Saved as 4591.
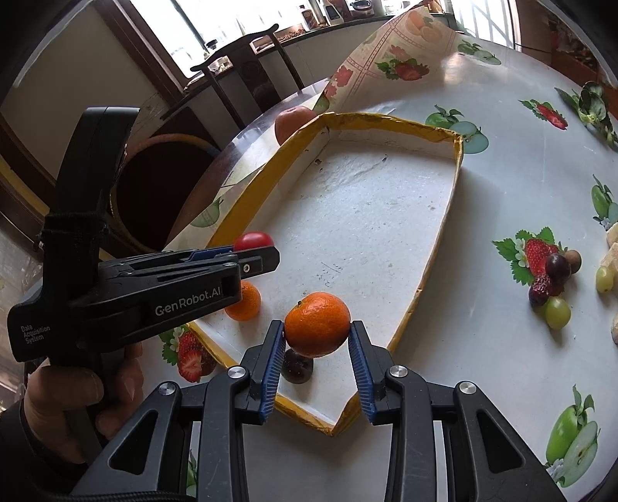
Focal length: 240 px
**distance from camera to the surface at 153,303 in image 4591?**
72 mm from the camera.

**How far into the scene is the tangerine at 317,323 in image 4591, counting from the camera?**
It's about 110 mm away.

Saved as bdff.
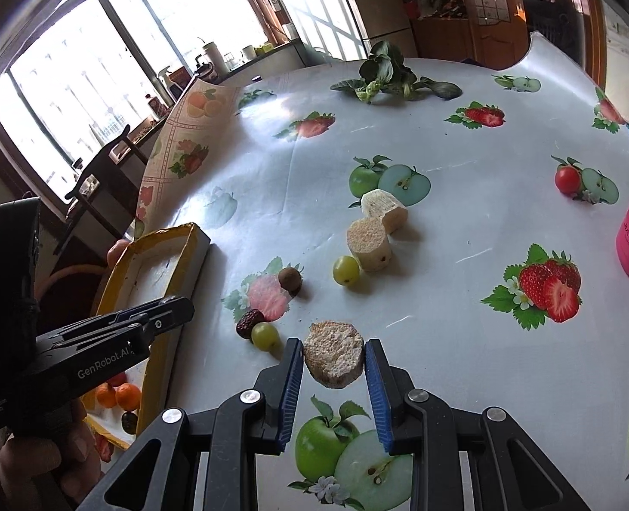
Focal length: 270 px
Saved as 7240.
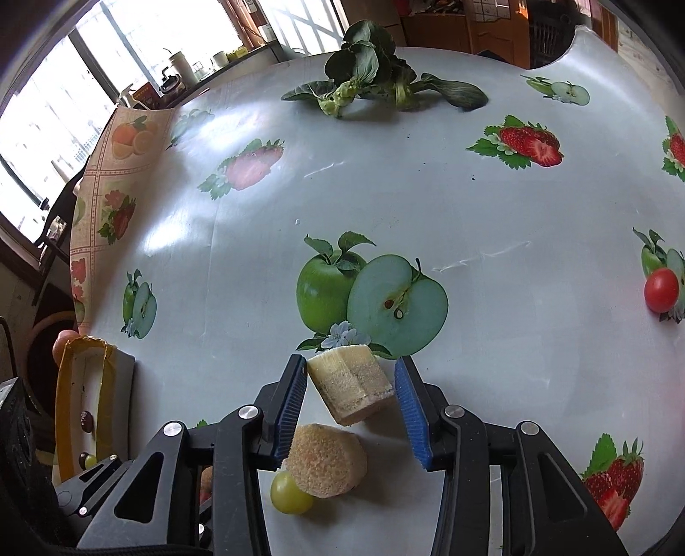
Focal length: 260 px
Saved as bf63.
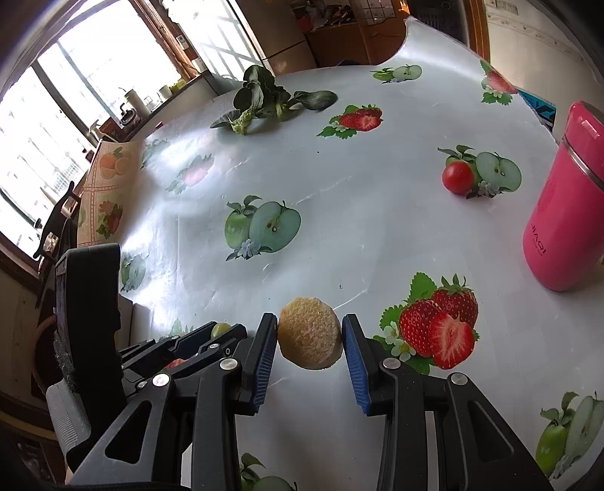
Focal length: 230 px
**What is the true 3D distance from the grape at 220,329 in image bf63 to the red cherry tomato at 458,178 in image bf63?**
The distance is about 251 mm.

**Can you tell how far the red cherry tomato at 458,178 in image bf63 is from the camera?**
167 mm, roughly.

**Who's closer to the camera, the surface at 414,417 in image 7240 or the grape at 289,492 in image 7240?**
the surface at 414,417 in image 7240

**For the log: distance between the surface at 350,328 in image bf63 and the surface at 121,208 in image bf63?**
About 513 mm.

